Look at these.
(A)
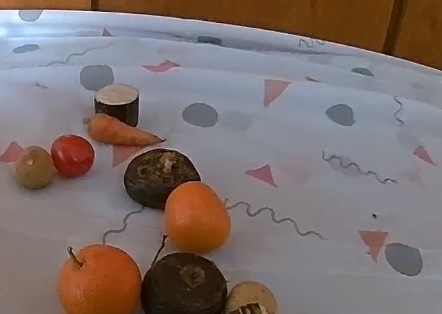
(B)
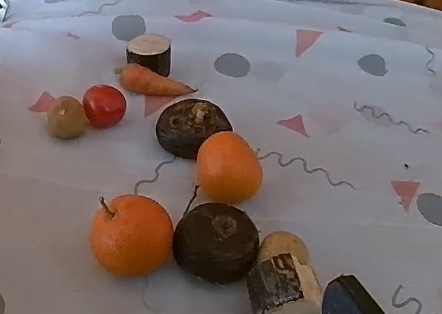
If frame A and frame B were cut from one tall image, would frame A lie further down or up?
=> up
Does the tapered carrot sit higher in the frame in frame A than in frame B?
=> no
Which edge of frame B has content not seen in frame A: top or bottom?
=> bottom
